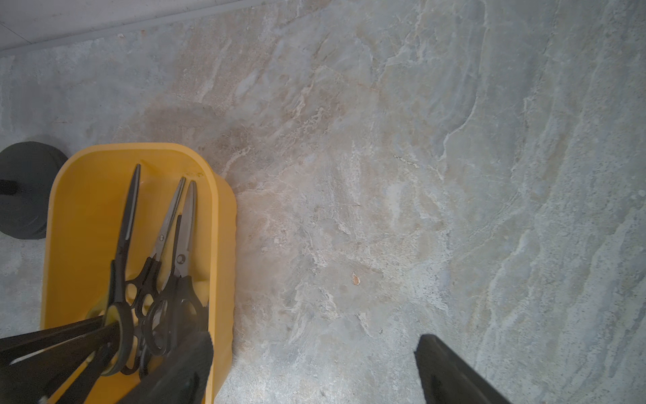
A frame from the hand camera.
Is the tool tip closer to the scissors at pixel (176, 299) or the shallow mustard-yellow plastic storage box at pixel (88, 195)?
=> the scissors
